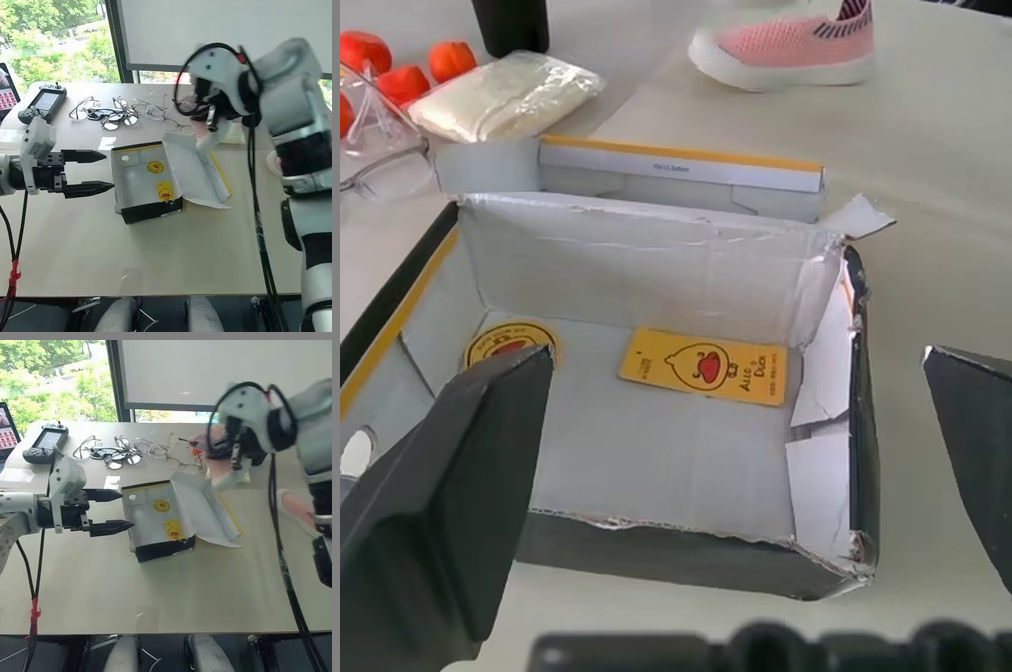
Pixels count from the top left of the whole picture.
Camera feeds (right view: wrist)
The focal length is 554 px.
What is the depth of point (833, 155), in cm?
39.0
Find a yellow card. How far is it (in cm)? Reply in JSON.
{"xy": [703, 367], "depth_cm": 25.1}
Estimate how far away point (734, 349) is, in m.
0.258
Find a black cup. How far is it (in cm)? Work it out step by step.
Position in the image: (511, 21)
Edges: (480, 29), (547, 29)
Size in pixels = 547 - 480 = 67 px
True size ≈ 5.2 cm
Distance = focal length · true size / size in pixels = 554 · 5.2 / 67 = 43.0 cm
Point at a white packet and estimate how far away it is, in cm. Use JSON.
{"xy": [521, 96], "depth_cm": 37.5}
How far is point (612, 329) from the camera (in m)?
0.264
